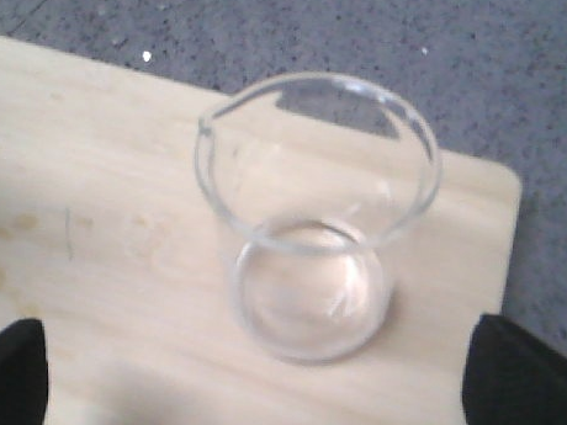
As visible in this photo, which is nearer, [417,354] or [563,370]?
[563,370]

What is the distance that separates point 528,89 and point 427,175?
8.4 centimetres

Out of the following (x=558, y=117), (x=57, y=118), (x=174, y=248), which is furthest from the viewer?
(x=558, y=117)

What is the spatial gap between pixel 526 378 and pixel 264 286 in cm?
8.2

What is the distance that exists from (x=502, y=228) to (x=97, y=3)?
0.20 m

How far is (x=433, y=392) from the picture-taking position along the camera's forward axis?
0.500 feet

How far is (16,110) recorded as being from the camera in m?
0.21

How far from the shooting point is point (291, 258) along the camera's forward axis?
172 mm

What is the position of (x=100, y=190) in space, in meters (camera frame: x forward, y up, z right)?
(0.188, 0.007, -0.057)

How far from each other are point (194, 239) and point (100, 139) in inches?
2.10

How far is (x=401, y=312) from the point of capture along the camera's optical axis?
0.541 feet

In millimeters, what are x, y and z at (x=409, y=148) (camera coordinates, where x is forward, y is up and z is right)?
(201, 21, 42)

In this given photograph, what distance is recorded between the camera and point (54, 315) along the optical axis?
0.16 m

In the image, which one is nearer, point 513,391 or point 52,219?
point 513,391

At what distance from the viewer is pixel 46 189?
18.8 centimetres

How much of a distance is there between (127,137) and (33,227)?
4.3cm

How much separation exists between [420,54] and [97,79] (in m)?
0.13

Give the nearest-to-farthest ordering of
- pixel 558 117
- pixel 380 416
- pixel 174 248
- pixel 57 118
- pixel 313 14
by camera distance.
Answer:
pixel 380 416
pixel 174 248
pixel 57 118
pixel 558 117
pixel 313 14

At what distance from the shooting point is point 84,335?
0.16 meters

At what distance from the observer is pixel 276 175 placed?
193 mm

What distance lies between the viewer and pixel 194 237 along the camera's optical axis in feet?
0.58

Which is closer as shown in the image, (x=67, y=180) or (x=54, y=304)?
(x=54, y=304)

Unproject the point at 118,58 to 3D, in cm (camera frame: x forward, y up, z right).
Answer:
(25.3, 6.5, -7.0)
